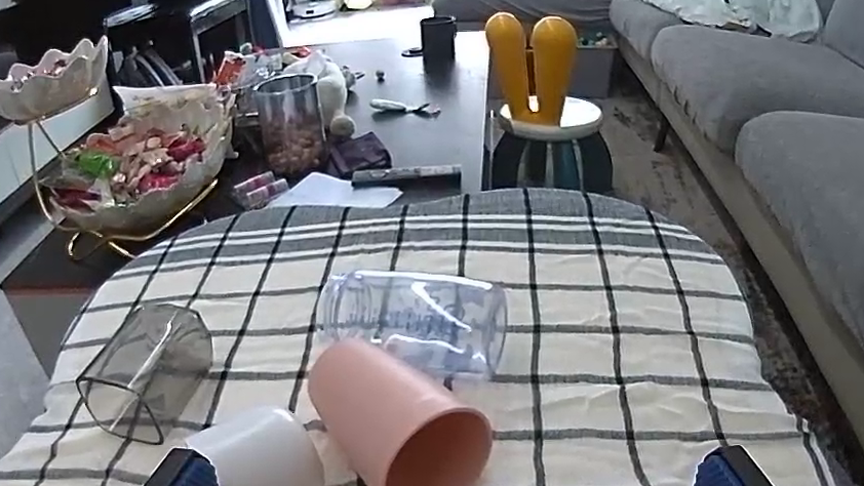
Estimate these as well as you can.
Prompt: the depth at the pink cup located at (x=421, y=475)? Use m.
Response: Roughly 0.357 m.

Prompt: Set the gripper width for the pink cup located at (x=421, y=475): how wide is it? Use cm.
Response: Roughly 6.4 cm.

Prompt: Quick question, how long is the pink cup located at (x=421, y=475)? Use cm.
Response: Roughly 11.8 cm.

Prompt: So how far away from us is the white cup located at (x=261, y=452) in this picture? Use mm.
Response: Roughly 318 mm.

